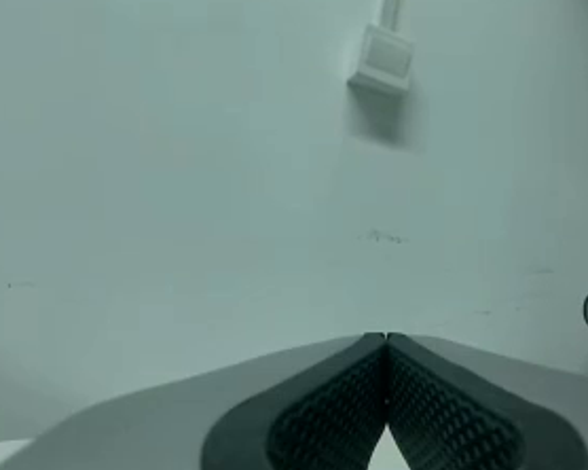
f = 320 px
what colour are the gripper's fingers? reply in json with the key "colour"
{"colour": "black"}
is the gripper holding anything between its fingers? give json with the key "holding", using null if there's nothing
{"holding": null}
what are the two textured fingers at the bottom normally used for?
gripping and picking things up
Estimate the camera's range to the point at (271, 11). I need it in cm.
39.3
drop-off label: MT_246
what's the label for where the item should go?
MT_246
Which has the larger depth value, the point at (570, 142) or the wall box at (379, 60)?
point at (570, 142)
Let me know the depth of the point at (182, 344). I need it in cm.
45.7
